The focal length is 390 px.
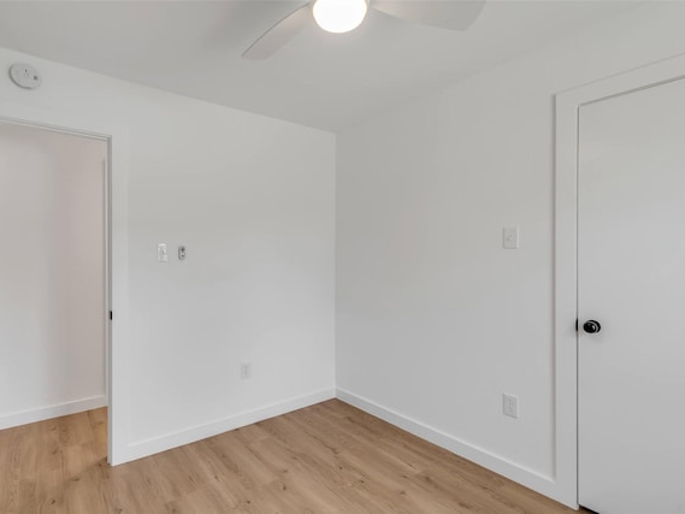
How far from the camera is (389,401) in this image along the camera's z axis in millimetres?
2912

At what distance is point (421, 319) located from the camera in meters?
2.65

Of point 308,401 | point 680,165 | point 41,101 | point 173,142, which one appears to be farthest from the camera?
point 308,401

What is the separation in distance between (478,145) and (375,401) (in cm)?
203

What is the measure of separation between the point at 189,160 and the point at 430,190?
1.63 metres

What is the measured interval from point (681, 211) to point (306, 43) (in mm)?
1856

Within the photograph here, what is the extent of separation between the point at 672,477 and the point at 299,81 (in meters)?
2.72

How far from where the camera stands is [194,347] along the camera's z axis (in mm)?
2654

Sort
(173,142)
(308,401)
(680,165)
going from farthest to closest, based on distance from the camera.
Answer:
(308,401) → (173,142) → (680,165)

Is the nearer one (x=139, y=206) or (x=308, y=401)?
(x=139, y=206)

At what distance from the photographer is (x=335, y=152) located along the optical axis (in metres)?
3.40

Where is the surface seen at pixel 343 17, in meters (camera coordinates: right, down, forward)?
(0.01, -0.82, 1.31)

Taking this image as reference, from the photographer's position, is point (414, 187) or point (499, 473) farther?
point (414, 187)

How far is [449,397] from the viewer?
8.13 ft

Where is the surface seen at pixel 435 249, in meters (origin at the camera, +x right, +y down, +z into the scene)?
(0.62, -0.05, 2.54)

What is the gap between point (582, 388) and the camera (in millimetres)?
1853

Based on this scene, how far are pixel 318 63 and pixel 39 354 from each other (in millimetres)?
2965

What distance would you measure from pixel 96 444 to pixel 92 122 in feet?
6.77

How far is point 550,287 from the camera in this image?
196 centimetres

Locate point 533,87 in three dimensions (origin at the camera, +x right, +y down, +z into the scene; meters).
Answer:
(1.02, -0.90, 2.02)

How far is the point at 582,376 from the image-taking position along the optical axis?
1.85 meters

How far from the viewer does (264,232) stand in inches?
118

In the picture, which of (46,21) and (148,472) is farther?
(148,472)
